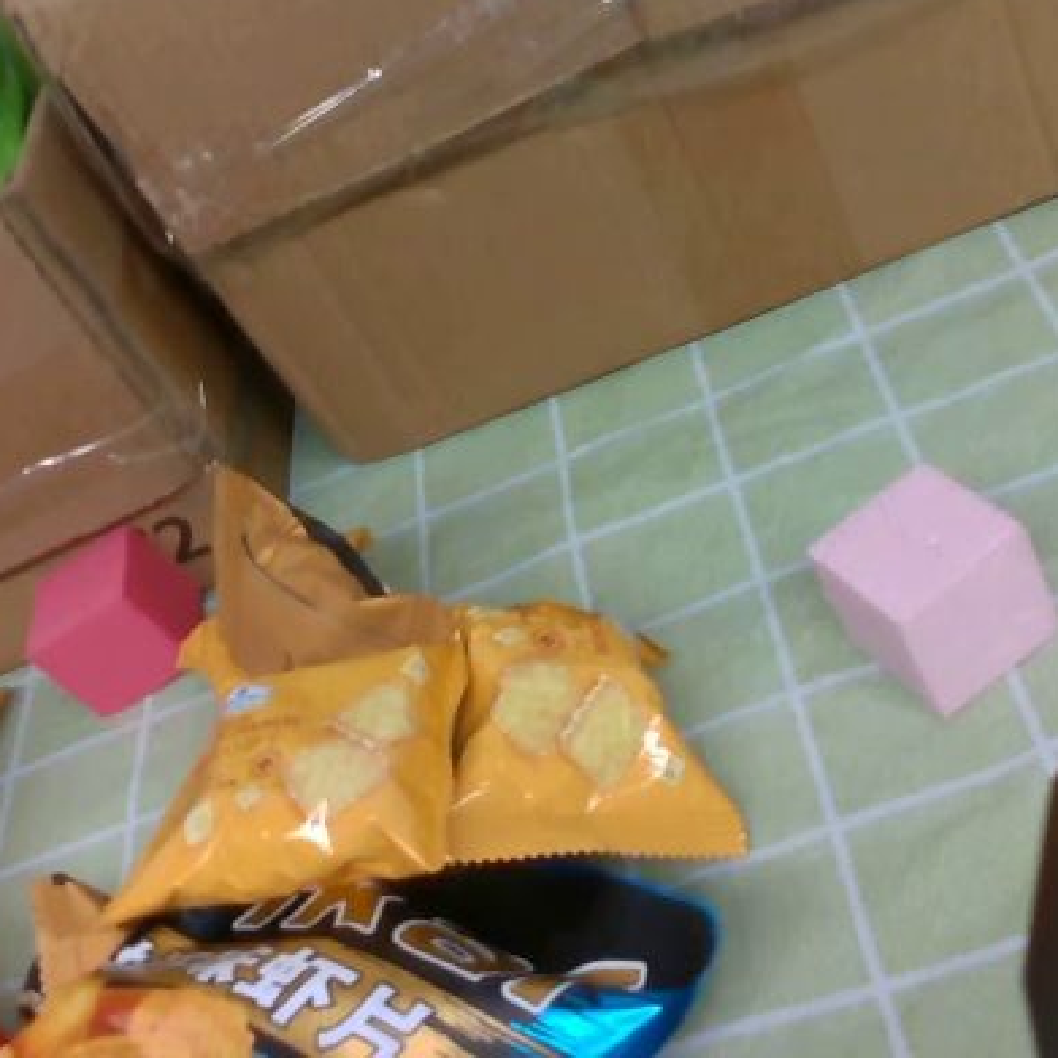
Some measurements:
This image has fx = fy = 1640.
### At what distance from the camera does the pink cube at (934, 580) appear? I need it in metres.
0.365 metres.

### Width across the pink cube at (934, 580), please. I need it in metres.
0.048 metres.

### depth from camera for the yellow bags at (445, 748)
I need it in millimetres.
366 millimetres.

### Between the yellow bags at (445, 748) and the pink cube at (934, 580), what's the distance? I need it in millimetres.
115 millimetres.

